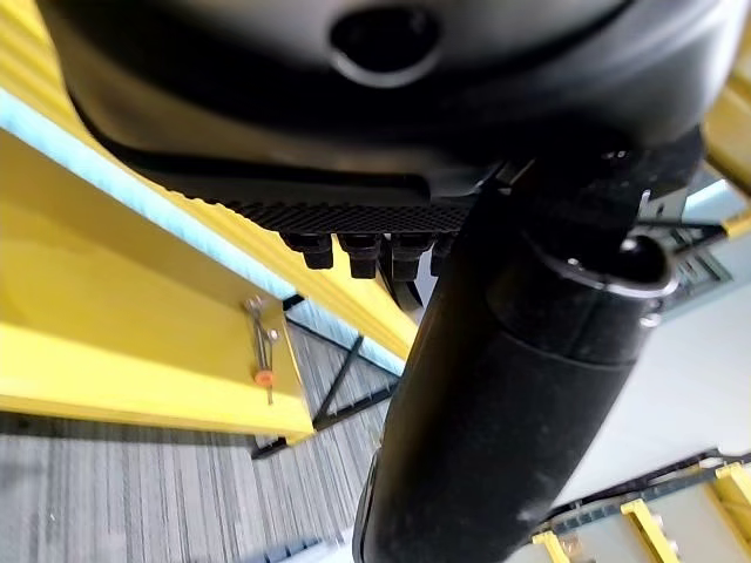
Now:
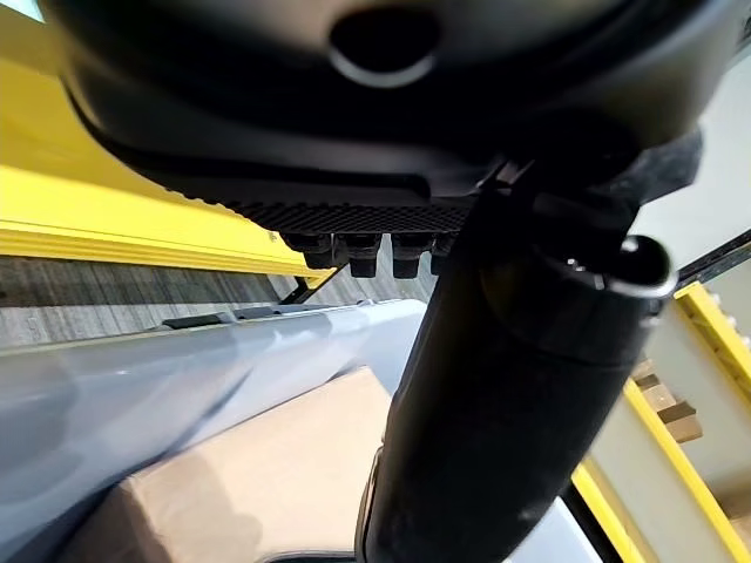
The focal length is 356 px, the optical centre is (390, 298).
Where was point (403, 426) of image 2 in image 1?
on the gripper
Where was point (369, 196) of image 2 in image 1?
on the gripper
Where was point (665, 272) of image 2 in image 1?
on the gripper
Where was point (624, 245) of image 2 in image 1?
on the gripper
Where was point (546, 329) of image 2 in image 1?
on the gripper
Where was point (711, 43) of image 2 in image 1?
on the gripper
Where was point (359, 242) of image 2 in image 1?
on the gripper
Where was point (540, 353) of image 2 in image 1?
on the gripper
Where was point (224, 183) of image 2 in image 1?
on the gripper
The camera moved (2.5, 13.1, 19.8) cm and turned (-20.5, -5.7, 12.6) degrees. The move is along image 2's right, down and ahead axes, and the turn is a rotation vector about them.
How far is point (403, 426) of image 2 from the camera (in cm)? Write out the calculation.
Same point in image 1: it moves with the camera, so can't triangulate
Estimated depth ≈ 8.3 cm
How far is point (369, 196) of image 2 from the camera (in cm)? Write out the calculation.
Same point in image 1: it moves with the camera, so can't triangulate
Estimated depth ≈ 6.6 cm
